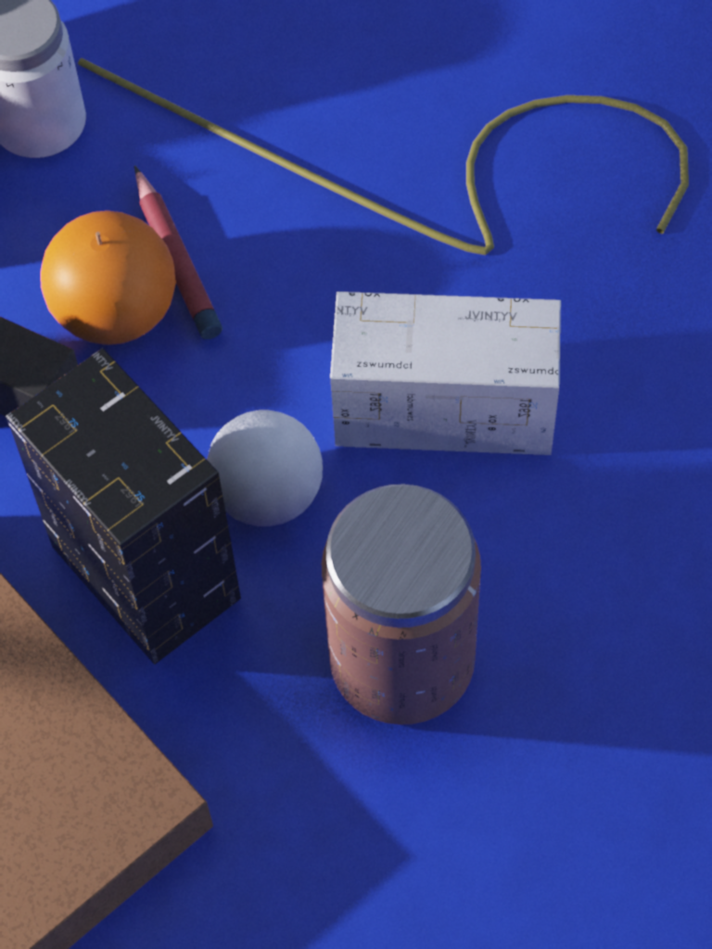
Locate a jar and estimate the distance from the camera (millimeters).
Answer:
[401, 603], 1032 millimeters

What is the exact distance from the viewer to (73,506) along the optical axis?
1.08 m

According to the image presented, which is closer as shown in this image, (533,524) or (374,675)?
(374,675)

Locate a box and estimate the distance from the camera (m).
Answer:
(128, 503), 1.048 m

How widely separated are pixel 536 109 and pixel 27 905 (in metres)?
0.61

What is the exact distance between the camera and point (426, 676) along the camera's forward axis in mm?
1094

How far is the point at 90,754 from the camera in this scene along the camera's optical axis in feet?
3.64

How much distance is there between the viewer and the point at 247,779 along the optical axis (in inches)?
45.04

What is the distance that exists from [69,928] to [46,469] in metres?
0.24

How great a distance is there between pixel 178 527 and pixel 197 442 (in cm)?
17.9

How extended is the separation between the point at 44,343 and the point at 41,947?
0.35m

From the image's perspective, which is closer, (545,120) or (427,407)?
(427,407)

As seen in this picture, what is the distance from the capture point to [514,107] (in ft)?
4.42

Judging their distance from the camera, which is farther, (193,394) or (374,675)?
(193,394)

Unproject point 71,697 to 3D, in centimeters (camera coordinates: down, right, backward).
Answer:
(12.0, -15.3, -112.4)

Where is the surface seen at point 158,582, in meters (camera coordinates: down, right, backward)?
(0.057, -0.104, -1.102)

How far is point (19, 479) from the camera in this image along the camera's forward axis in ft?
4.05

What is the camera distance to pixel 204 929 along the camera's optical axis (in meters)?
1.11

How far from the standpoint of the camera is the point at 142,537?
3.442 ft
